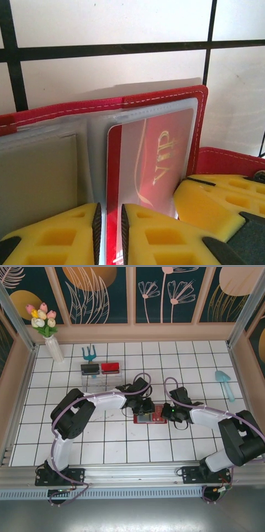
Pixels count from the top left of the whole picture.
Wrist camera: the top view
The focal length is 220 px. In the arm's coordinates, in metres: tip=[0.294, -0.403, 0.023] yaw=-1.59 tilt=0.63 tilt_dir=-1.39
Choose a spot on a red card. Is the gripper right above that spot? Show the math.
Red card: pixel (153, 154)
Going straight down, the gripper lands at: (106, 209)
Gap right in the picture: about 0.026 m
Gap up in the picture: about 0.019 m
Picture right, in the arm's axes = (cos(yaw), sin(yaw)) = (cos(-1.59), sin(-1.59)) = (-0.019, -1.000)
Picture up, in the arm's axes = (-sin(yaw), cos(yaw)) = (1.000, -0.019)
Move = gap right * picture right + gap up * picture up = 0.026 * (-0.019, -1.000) + 0.019 * (1.000, -0.019) = (0.019, -0.026) m
New position = tip + move = (0.294, -0.403) + (0.019, -0.026) = (0.313, -0.429) m
Length of the move = sqrt(0.019^2 + (-0.026)^2) = 0.032 m
Lined up (within 0.02 m)? 0.032 >= 0.02, so no
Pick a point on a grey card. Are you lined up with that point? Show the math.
Grey card: pixel (4, 187)
Going straight down, the gripper lands at: (106, 209)
Gap right in the picture: about -0.038 m
Gap up in the picture: about 0.024 m
Picture right, in the arm's axes = (cos(yaw), sin(yaw)) = (cos(-1.59), sin(-1.59)) = (-0.019, -1.000)
Picture up, in the arm's axes = (-sin(yaw), cos(yaw)) = (1.000, -0.019)
Move = gap right * picture right + gap up * picture up = -0.038 * (-0.019, -1.000) + 0.024 * (1.000, -0.019) = (0.025, 0.038) m
New position = tip + move = (0.294, -0.403) + (0.025, 0.038) = (0.319, -0.365) m
Length of the move = sqrt(0.025^2 + 0.038^2) = 0.045 m
Lined up (within 0.02 m)? 0.045 >= 0.02, so no
